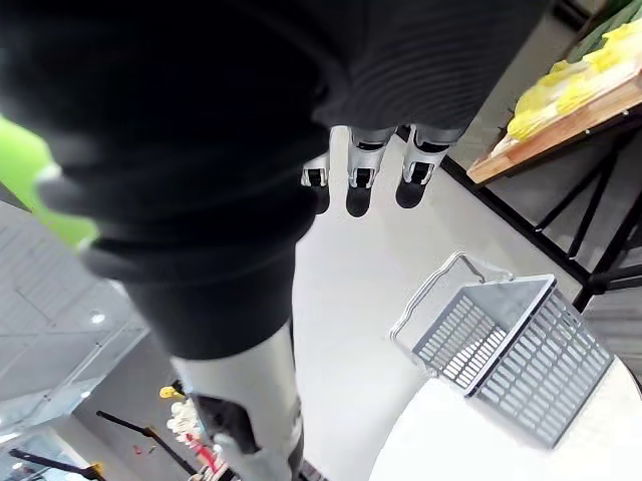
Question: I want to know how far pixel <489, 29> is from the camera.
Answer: 6.3 cm

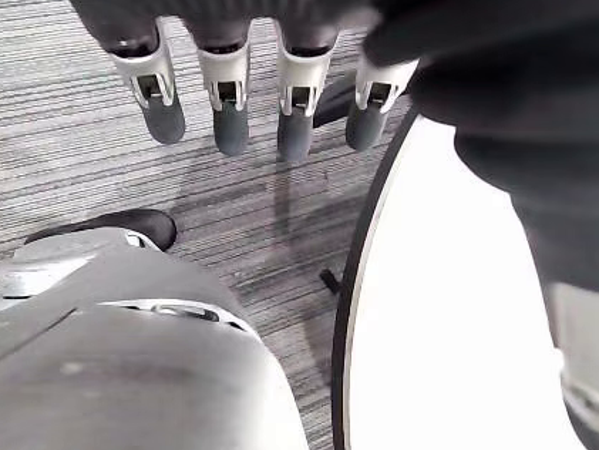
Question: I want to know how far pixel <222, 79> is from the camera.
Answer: 14.8 cm

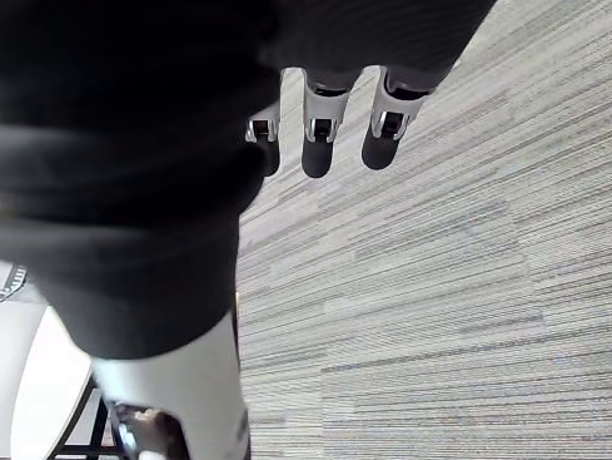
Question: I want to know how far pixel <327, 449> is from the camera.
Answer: 68.4 cm

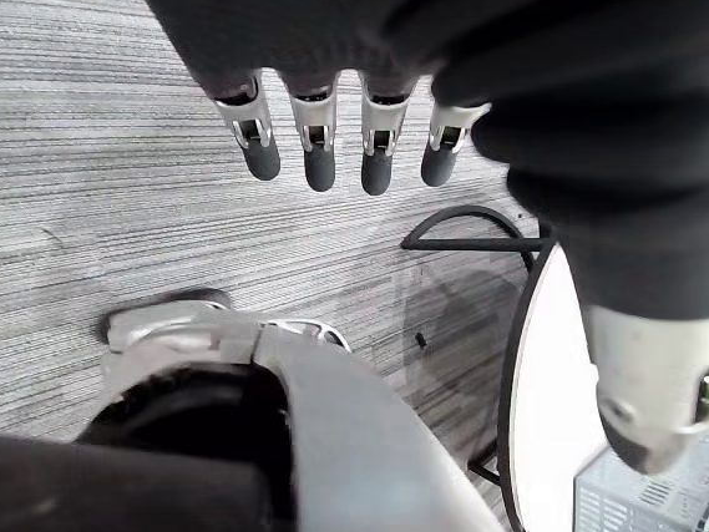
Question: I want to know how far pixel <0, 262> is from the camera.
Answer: 42.4 cm

